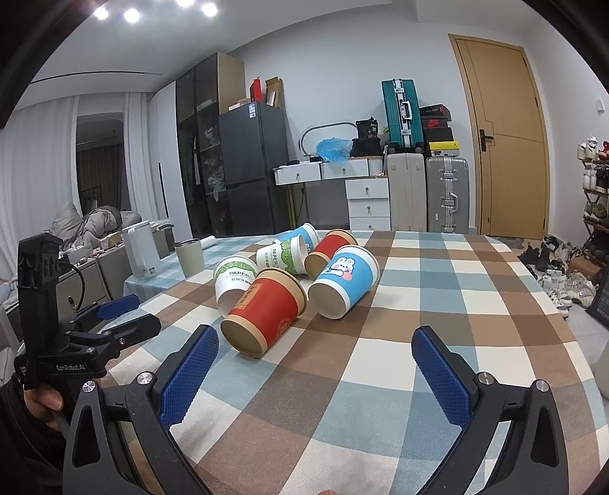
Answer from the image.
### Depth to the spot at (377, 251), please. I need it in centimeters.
The camera is 51.9 centimeters from the spot at (377, 251).

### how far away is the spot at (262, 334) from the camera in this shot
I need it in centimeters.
Roughly 22.2 centimeters from the viewpoint.

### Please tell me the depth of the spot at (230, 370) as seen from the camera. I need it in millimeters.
213 millimeters or so.

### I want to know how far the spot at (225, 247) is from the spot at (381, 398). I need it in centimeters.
Looks like 101.7 centimeters.

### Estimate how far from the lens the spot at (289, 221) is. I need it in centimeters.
I'd estimate 265.9 centimeters.

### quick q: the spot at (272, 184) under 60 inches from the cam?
no

